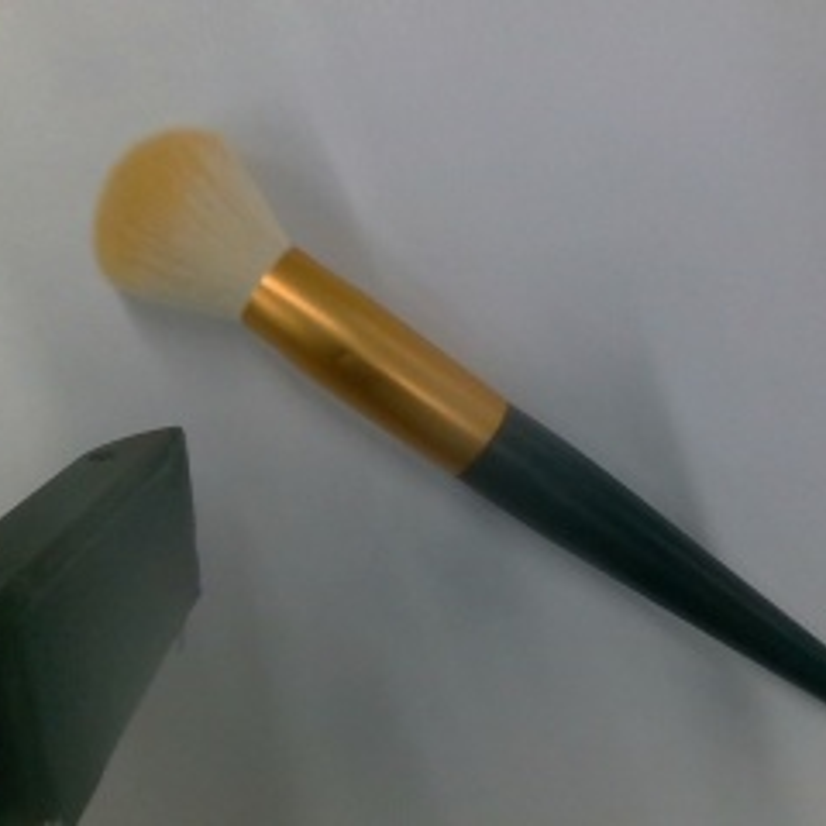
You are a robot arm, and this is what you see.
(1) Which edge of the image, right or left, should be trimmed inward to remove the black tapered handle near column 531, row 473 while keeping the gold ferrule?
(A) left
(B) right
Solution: (B)
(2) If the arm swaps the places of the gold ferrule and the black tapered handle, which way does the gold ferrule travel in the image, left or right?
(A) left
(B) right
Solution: (B)
